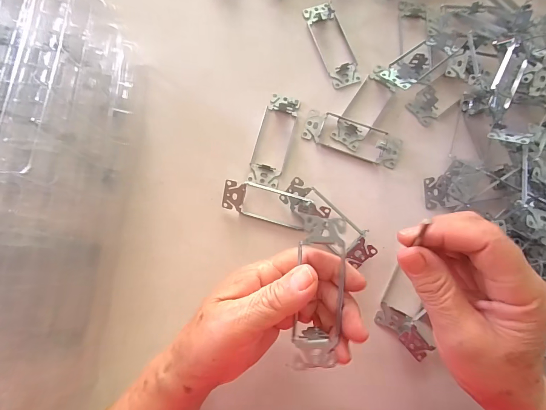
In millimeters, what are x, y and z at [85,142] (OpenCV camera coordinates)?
(-173, -57, 278)

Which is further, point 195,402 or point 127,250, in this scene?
point 127,250

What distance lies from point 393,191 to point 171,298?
258 mm

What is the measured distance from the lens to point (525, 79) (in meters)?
0.327

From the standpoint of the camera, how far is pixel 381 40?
0.358 meters

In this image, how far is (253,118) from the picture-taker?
33.6 centimetres

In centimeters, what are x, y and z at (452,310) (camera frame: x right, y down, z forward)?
(11.0, 6.5, 18.6)

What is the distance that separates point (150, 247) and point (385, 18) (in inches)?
14.77

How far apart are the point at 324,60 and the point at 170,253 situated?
27.4cm

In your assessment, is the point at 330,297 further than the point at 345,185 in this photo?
No

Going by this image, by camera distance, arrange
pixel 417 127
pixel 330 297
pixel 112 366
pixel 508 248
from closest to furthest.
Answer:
pixel 508 248 → pixel 330 297 → pixel 112 366 → pixel 417 127

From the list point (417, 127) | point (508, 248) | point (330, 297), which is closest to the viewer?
point (508, 248)

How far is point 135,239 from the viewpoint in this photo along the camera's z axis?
0.311 metres

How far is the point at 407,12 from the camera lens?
0.360m

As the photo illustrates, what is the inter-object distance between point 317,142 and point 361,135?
0.050 m

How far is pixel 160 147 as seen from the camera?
1.082 ft

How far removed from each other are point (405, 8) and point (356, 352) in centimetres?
39.2

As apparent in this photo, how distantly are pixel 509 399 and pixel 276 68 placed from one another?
34.9cm

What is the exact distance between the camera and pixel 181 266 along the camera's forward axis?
312 mm

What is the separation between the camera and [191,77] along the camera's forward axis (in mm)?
345

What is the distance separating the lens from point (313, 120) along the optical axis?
13.11 inches

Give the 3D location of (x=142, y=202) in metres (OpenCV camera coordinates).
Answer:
(-0.136, -0.003, 0.315)
